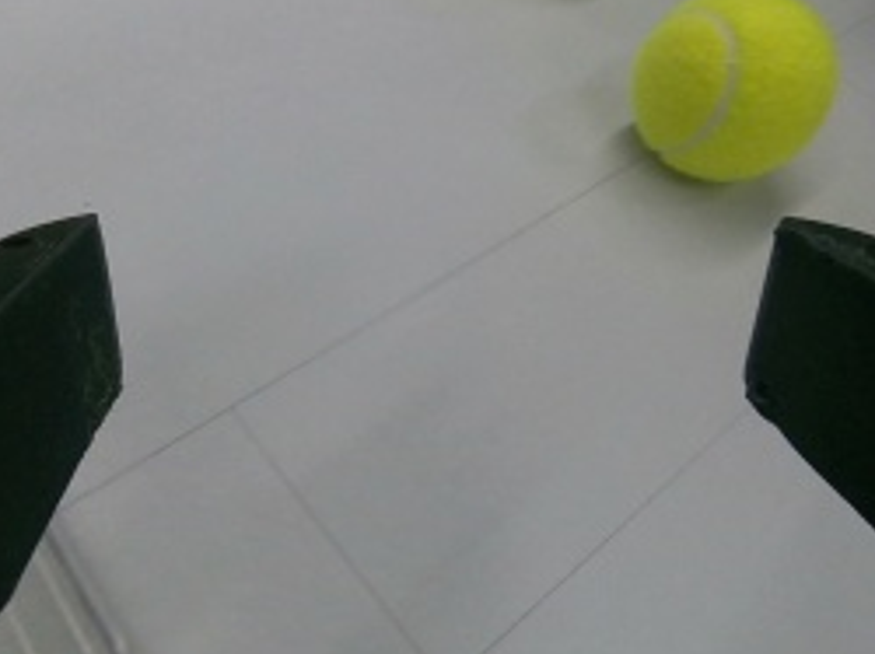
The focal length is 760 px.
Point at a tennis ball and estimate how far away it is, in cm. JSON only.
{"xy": [736, 57], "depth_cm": 23.9}
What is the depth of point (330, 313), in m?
0.23
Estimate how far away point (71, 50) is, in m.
0.30
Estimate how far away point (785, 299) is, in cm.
9.0
